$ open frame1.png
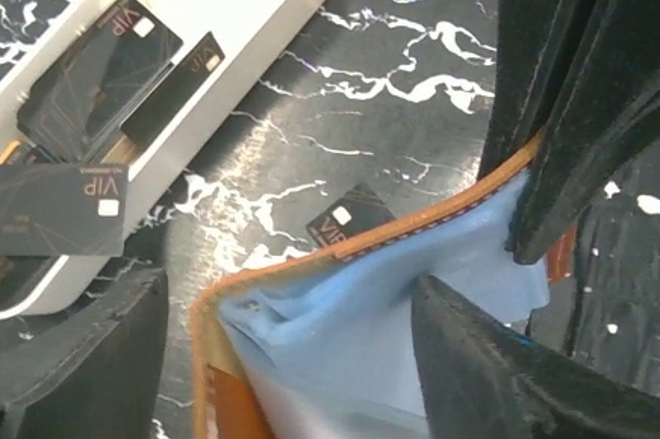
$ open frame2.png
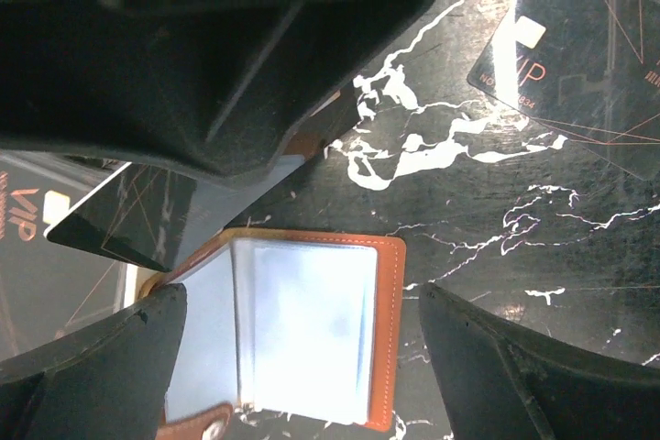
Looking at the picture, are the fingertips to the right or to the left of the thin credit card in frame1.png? Right.
